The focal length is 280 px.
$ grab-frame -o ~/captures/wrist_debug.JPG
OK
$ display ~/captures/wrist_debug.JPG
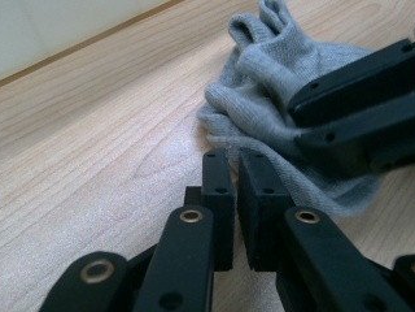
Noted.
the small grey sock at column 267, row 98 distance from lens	10.2cm
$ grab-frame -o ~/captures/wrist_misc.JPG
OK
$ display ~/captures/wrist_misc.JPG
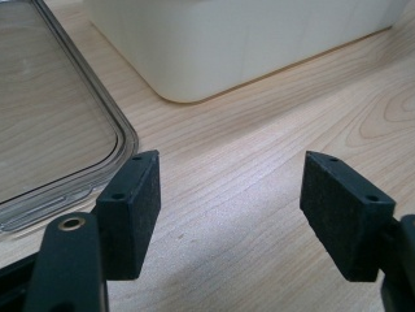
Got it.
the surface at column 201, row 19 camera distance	15.0cm
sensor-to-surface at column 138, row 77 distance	21.6cm
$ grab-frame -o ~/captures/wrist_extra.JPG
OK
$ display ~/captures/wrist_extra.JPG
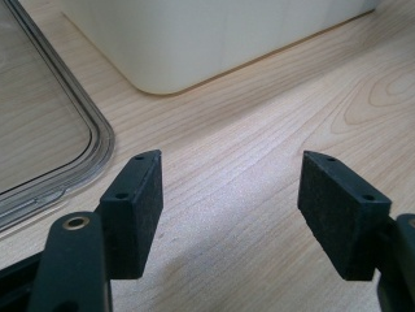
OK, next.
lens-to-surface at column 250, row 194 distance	14.1cm
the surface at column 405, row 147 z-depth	16.7cm
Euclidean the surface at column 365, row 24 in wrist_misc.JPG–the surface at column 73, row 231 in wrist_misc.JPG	29.2cm
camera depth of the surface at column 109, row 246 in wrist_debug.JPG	9.9cm
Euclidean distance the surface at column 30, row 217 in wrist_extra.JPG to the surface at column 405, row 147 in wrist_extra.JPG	20.5cm
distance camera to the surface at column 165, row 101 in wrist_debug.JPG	13.6cm
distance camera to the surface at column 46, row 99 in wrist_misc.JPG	19.3cm
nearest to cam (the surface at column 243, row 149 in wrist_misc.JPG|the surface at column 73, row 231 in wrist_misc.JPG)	the surface at column 73, row 231 in wrist_misc.JPG
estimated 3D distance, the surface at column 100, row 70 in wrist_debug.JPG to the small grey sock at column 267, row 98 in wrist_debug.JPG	9.1cm
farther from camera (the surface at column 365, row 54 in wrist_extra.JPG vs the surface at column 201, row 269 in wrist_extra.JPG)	the surface at column 365, row 54 in wrist_extra.JPG
